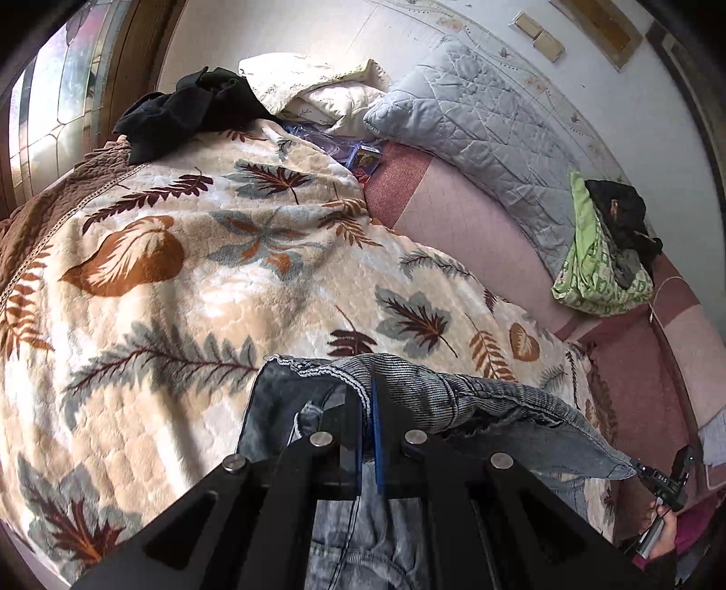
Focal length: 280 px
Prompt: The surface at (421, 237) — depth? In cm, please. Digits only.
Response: 59.3

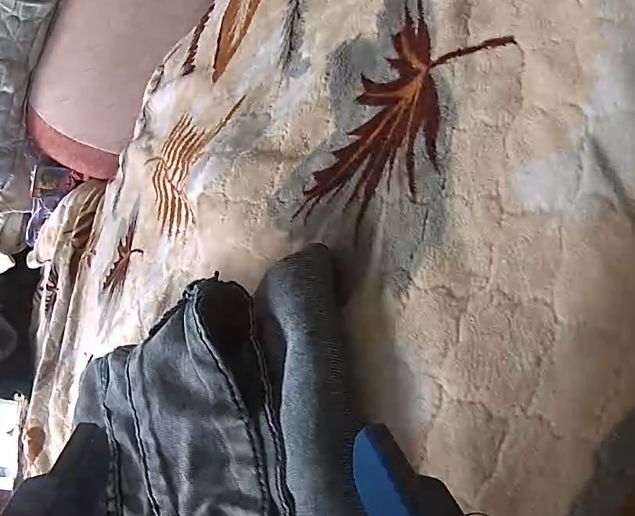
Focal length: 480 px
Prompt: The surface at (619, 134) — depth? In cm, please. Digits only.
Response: 11.8

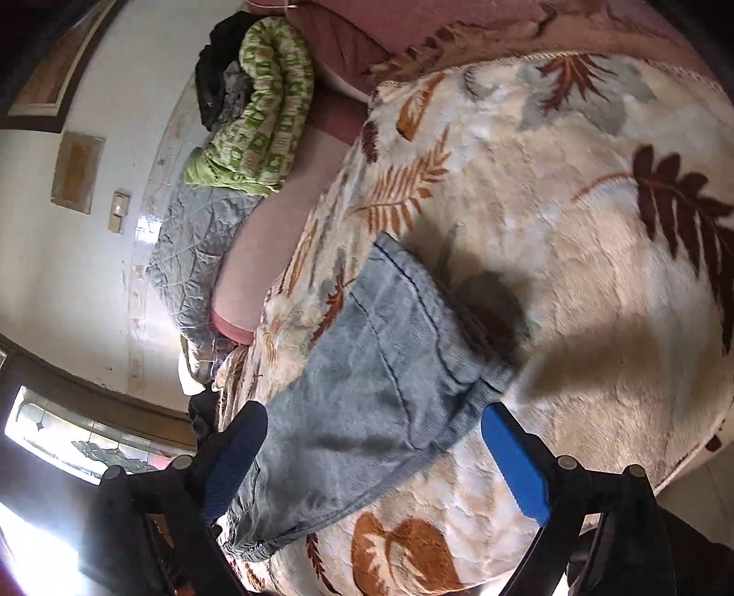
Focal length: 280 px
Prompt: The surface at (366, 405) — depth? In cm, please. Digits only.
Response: 20.2

